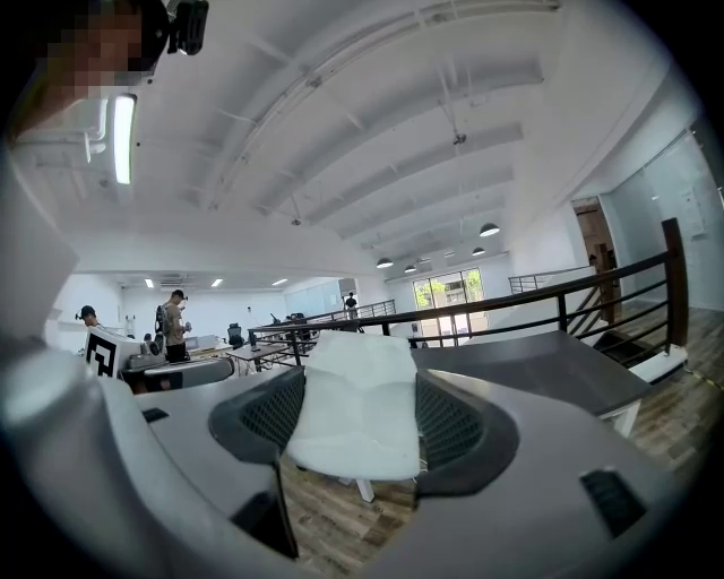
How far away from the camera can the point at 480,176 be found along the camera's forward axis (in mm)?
3514

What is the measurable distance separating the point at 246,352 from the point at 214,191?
285.4 centimetres

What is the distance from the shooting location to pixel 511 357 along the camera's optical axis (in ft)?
2.28

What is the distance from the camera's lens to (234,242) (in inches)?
129.65

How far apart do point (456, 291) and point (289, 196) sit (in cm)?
656.2

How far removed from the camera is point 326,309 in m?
6.10

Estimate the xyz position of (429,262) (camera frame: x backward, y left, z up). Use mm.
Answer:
(-6879, -2771, 1036)

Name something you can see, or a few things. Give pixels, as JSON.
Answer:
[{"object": "table", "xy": [533, 364]}, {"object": "tissue", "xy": [356, 414]}]

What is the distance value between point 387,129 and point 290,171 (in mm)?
1912

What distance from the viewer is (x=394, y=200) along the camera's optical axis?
4535 millimetres

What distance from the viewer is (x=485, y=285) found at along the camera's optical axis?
5.92m

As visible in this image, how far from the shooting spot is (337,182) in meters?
3.48

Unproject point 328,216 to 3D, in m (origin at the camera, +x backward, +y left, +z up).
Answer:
(-4.519, 0.966, 1.983)

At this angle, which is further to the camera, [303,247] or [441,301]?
[441,301]

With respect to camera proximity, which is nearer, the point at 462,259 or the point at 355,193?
the point at 355,193

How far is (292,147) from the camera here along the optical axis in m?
2.24

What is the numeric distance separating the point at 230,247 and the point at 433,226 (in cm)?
616.1

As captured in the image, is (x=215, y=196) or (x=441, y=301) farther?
(x=441, y=301)
